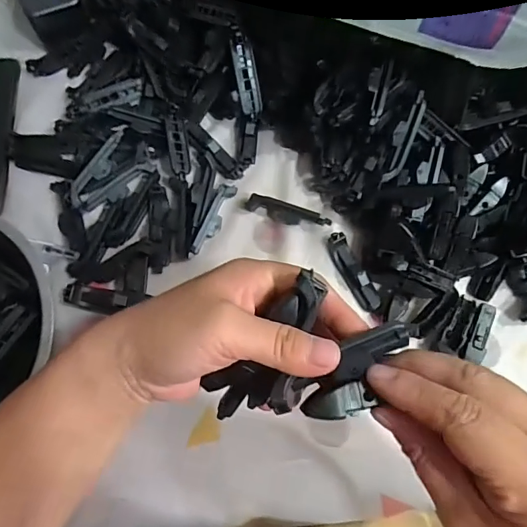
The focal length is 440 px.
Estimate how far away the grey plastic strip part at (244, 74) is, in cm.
39.4
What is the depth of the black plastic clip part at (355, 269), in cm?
37.2
